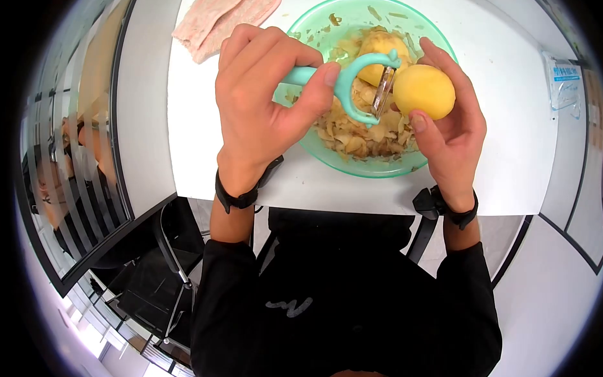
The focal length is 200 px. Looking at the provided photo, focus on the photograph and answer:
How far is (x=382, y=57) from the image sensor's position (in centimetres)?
10.3

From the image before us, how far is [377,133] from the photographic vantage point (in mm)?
230

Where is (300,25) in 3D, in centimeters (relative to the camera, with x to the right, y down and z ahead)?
(-0.5, -18.0, 16.5)

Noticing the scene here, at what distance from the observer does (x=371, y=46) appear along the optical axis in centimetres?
18.1

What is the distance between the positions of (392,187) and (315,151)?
0.514 feet

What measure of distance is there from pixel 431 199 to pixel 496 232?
159.2 centimetres

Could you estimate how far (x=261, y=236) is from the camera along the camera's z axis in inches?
48.88

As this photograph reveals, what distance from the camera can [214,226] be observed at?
31.2cm

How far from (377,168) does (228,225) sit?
236 millimetres

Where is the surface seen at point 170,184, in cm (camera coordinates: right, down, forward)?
(-27.1, -0.8, 34.1)

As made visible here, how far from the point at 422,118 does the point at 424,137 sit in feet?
0.050

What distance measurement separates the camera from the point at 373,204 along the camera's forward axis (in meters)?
0.315

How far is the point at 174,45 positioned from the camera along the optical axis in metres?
0.249

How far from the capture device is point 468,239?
0.782ft

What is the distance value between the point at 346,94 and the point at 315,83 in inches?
1.16

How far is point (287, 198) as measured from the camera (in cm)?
33.4

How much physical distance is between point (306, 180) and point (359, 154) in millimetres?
109

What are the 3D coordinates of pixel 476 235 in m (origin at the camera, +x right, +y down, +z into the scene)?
(0.310, 0.087, 0.241)
